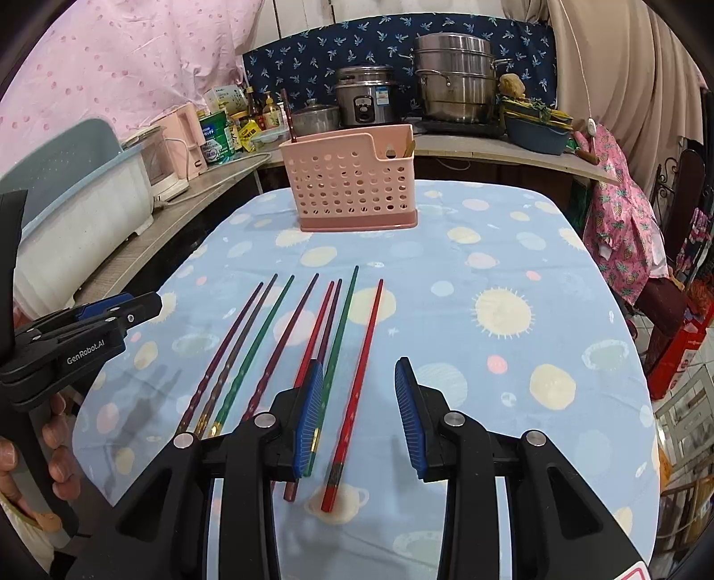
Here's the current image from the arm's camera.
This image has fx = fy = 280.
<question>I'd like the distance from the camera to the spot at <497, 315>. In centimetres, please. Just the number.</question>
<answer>25.4</answer>
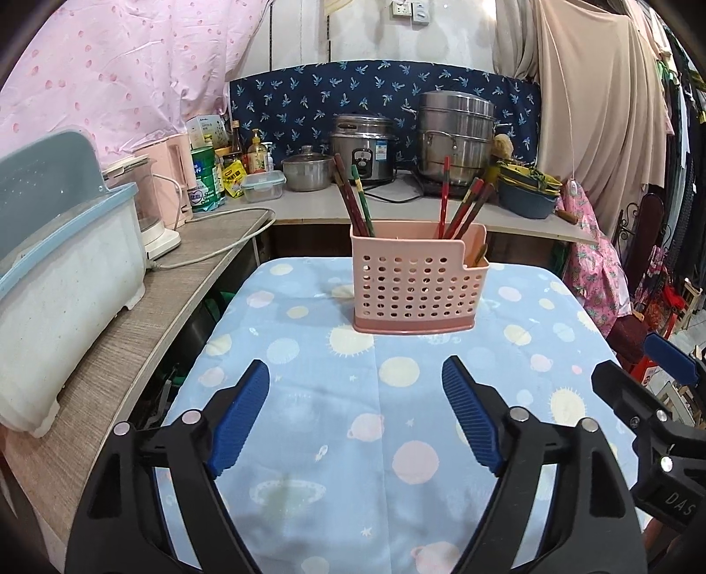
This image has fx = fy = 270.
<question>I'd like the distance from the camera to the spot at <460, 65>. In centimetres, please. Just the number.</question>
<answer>90.1</answer>
